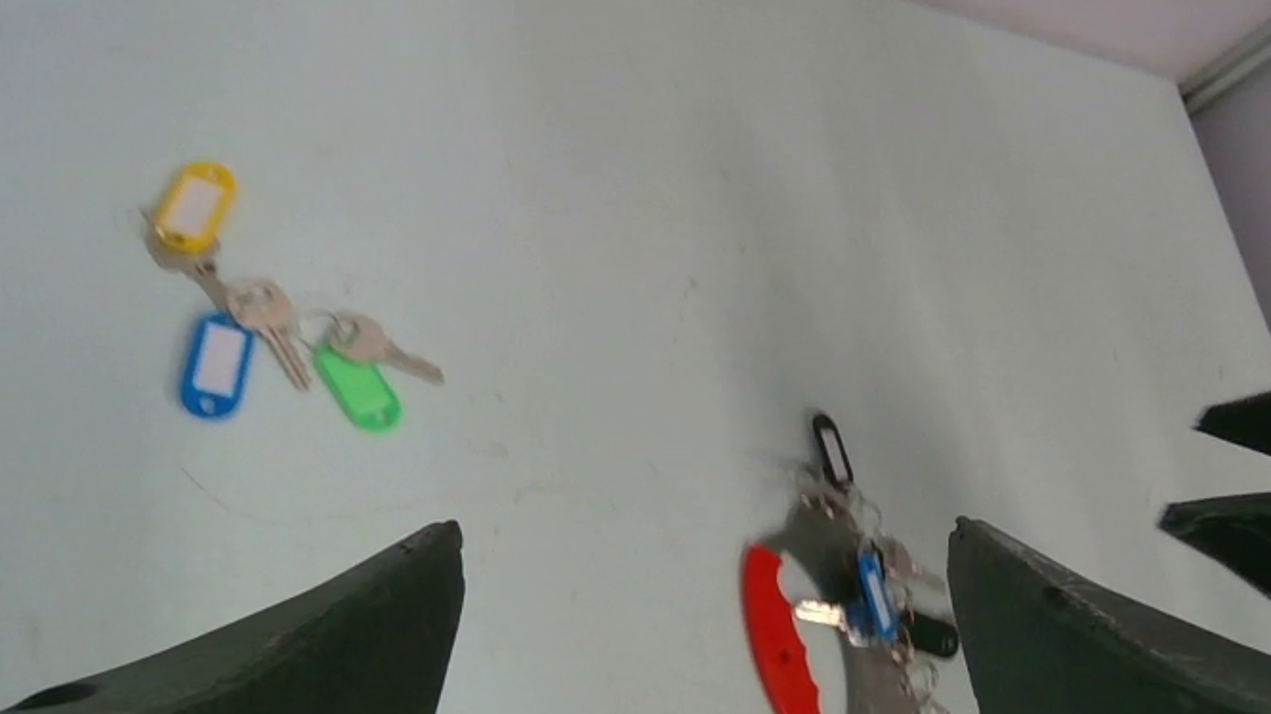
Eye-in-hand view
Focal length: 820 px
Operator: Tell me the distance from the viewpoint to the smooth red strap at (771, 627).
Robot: 17.0 inches
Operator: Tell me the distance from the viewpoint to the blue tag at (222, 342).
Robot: 13.8 inches
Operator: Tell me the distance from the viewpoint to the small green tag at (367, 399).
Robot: 14.7 inches
